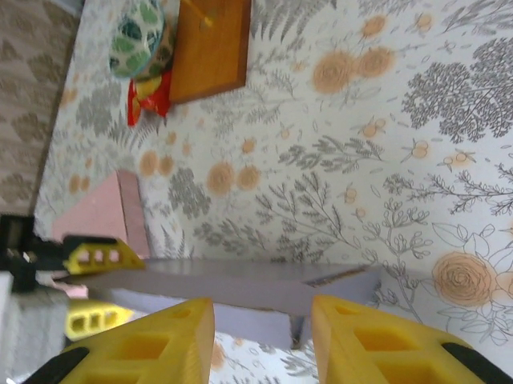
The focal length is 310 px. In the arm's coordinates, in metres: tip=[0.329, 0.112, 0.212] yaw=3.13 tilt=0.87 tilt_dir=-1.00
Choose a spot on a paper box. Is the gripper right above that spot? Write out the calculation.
Paper box: at (109, 211)
Where the gripper would land: (395, 283)
Offset right in the image ≈ -0.362 m
Offset up in the image ≈ 0.099 m
Image right, in the arm's axes = (cos(yaw), sin(yaw)) = (cos(3.13), sin(3.13)) = (-1.000, 0.012)
Image up, in the arm's axes = (-sin(yaw), cos(yaw)) = (-0.012, -1.000)
Move = offset right × image right + offset up × image up = -0.362 × (-1.000, 0.012) + 0.099 × (-0.012, -1.000) = (0.361, -0.103) m
Goal = tip + move = (0.329, 0.112) + (0.361, -0.103) = (0.690, 0.009) m
Length of the move = √(0.361² + (-0.103)²) = 0.375 m
Lined up (within 0.02 m)? 0.375 ≥ 0.02, so no
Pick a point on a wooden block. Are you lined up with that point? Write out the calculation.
Wooden block: at (211, 54)
Where the gripper would land: (395, 283)
Offset right in the image ≈ -0.182 m
Offset up in the image ≈ 0.285 m
Image right, in the arm's axes = (cos(yaw), sin(yaw)) = (cos(3.13), sin(3.13)) = (-1.000, 0.012)
Image up, in the arm's axes = (-sin(yaw), cos(yaw)) = (-0.012, -1.000)
Move = offset right × image right + offset up × image up = -0.182 × (-1.000, 0.012) + 0.285 × (-0.012, -1.000) = (0.179, -0.287) m
Goal = tip + move = (0.329, 0.112) + (0.179, -0.287) = (0.508, -0.175) m
Length of the move = √(0.179² + (-0.287)²) = 0.338 m
Lined up (within 0.02 m)? 0.338 ≥ 0.02, so no
